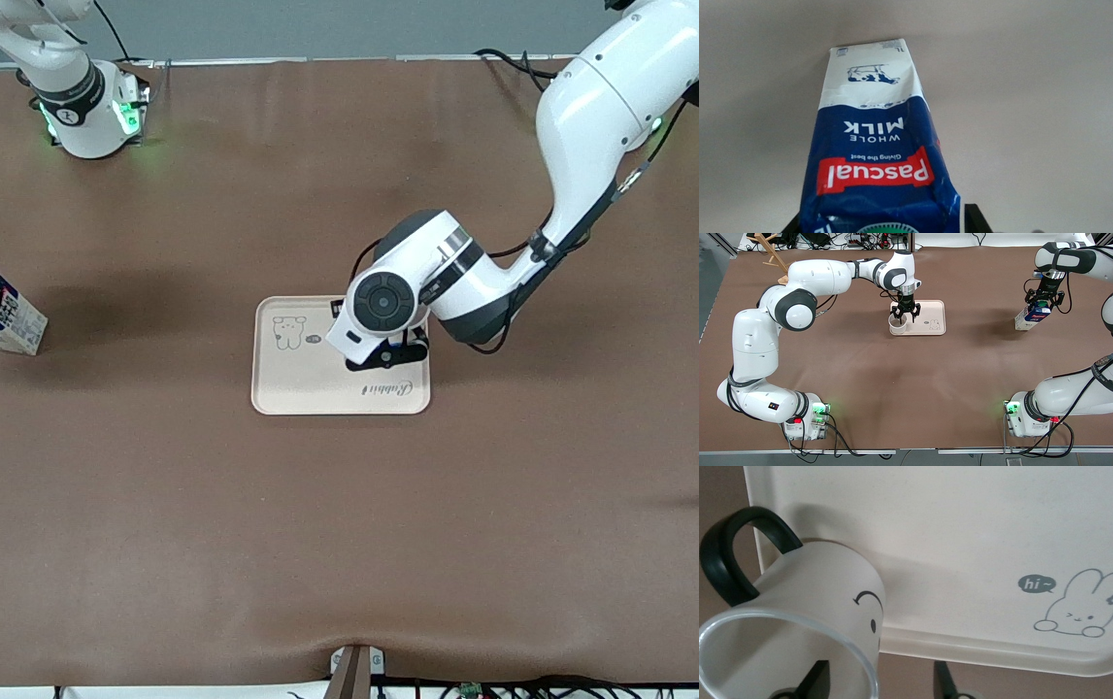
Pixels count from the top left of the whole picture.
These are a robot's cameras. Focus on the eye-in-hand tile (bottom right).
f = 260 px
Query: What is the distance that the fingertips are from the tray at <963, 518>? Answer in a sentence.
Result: The fingertips are 11.7 centimetres from the tray at <963, 518>.
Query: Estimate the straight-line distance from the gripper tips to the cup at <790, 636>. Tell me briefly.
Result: Looks like 7.5 centimetres.
